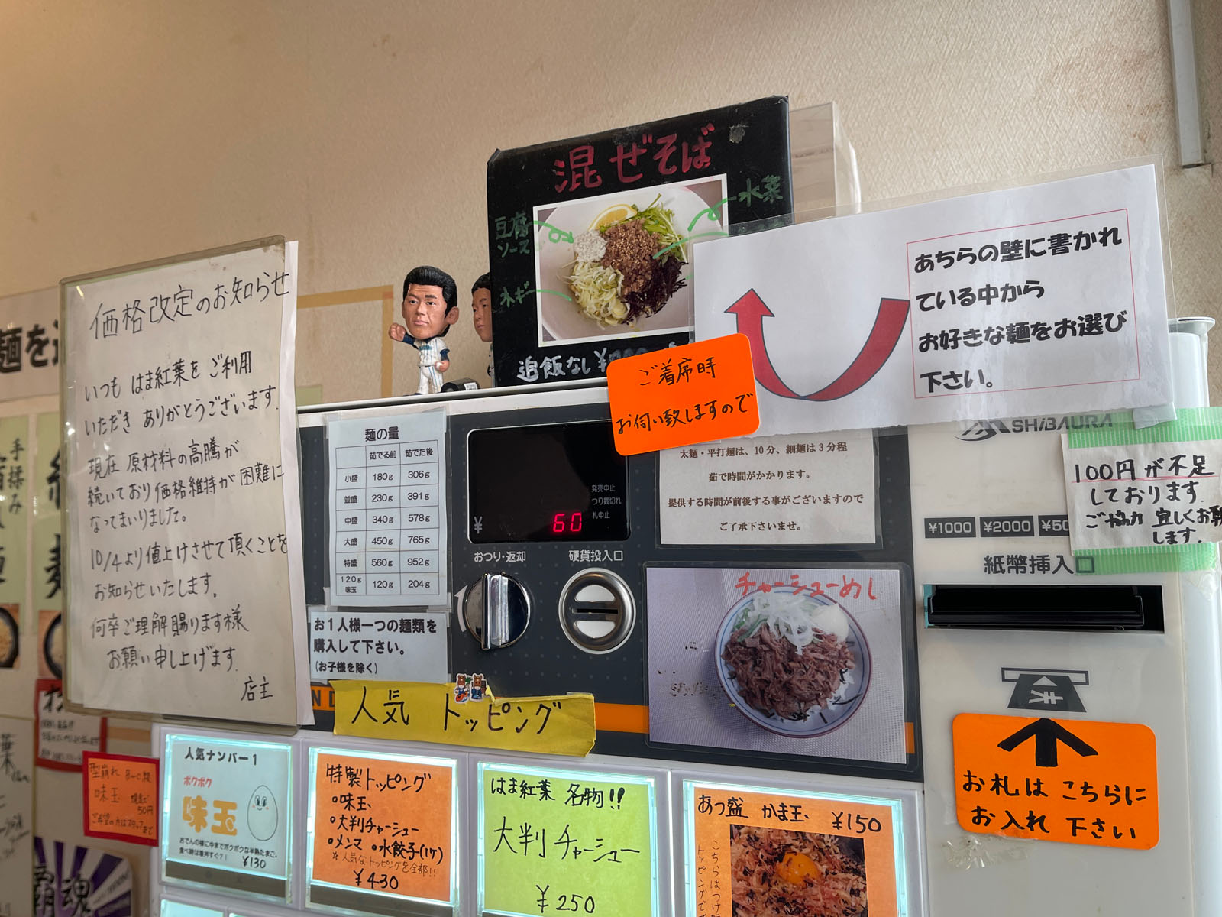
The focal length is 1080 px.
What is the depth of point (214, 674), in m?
0.652
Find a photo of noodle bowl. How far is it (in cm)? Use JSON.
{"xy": [622, 260], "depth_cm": 59.8}
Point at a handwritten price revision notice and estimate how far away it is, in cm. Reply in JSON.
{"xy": [185, 486], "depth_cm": 67.1}
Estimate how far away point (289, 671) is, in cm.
62.9
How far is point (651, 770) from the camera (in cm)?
54.2
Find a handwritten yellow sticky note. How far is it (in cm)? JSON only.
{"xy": [463, 718], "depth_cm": 58.2}
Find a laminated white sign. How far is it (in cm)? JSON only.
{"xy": [950, 309], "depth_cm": 50.1}
